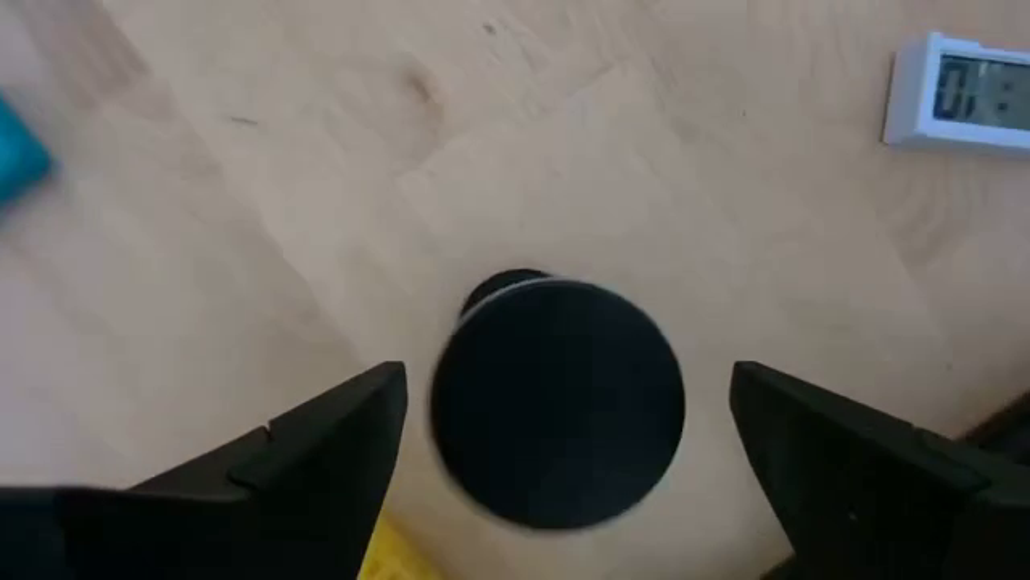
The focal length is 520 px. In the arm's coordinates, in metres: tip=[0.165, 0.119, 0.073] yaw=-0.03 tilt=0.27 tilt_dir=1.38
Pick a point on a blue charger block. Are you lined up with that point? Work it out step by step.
Blue charger block: at (26, 161)
Going straight down, the gripper lands at: (567, 380)
Offset right in the picture ≈ -0.167 m
Offset up in the picture ≈ 0.054 m
Picture right, in the arm's axes = (cos(yaw), sin(yaw)) = (cos(-0.03), sin(-0.03)) = (1.000, -0.030)
Picture up, in the arm's axes = (-sin(yaw), cos(yaw)) = (0.030, 1.000)
Move = offset right × picture right + offset up × picture up = -0.167 × (1.000, -0.030) + 0.054 × (0.030, 1.000) = (-0.165, 0.059) m
New position = tip + move = (0.165, 0.119) + (-0.165, 0.059) = (0.000, 0.178) m
Length of the move = √((-0.165)² + 0.059²) = 0.175 m
Lined up (within 0.02 m)? 0.175 ≥ 0.02, so no
